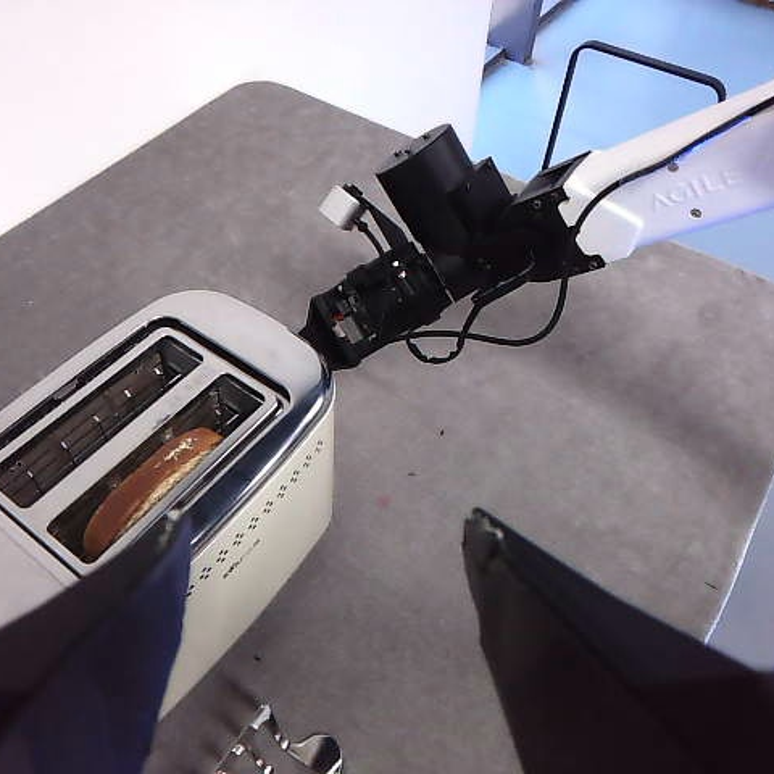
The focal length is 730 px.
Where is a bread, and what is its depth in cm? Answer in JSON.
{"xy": [183, 452], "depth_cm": 42.7}
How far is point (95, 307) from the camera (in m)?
0.748
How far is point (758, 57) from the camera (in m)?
2.653
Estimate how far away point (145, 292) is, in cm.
76.2
